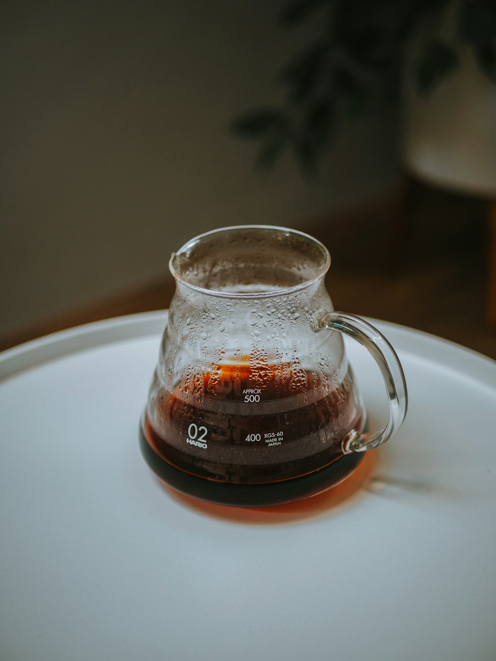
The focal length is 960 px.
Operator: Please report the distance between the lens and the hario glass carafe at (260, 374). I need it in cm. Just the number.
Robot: 51
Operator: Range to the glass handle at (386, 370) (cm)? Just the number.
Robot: 50
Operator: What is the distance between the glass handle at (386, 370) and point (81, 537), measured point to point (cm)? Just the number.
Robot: 18
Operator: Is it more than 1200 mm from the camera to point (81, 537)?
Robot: no
